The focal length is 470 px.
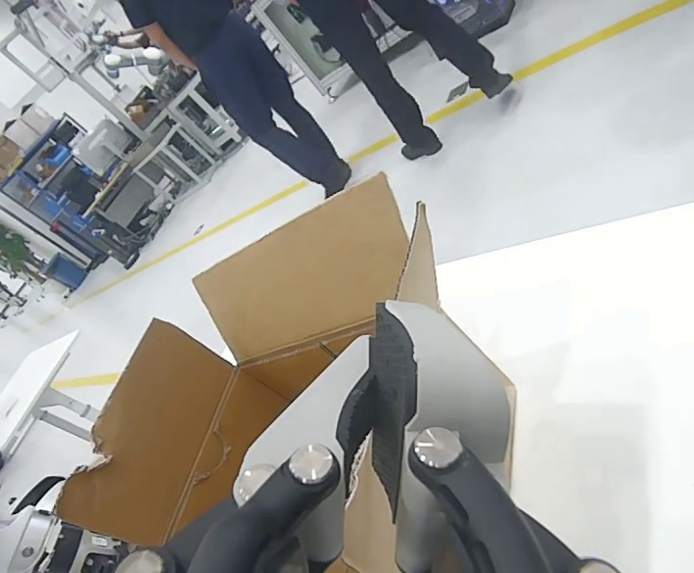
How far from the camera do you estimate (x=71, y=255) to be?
5.534 metres

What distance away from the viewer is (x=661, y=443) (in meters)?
0.354

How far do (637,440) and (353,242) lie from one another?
297 millimetres

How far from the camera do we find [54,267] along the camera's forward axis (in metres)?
5.471

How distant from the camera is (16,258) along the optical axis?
5348mm

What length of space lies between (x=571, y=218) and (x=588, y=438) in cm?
129.7

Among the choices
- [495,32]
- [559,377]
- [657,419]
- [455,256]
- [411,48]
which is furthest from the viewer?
[411,48]

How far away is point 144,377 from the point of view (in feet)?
1.670

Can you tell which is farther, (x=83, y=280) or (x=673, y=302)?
(x=83, y=280)

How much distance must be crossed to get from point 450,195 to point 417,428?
211.5cm

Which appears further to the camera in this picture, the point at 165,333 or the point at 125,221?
the point at 125,221

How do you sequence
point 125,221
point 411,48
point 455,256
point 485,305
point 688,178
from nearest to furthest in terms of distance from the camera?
point 485,305 < point 688,178 < point 455,256 < point 411,48 < point 125,221

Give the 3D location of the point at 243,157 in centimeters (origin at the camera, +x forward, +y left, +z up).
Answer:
(500.3, 109.9, 130.1)

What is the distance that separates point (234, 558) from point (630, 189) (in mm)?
1683

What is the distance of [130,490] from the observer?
47.6cm

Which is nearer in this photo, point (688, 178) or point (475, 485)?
point (475, 485)

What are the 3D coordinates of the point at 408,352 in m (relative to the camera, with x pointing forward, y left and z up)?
(0.107, -0.013, -0.015)

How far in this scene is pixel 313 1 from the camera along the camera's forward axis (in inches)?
76.70

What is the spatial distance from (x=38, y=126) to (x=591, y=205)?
222.06 inches

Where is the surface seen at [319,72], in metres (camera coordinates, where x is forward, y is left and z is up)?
(4.035, 0.257, 1.739)

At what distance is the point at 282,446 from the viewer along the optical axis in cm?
9.2

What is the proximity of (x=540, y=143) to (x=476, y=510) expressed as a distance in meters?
2.093

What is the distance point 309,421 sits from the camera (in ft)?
0.325
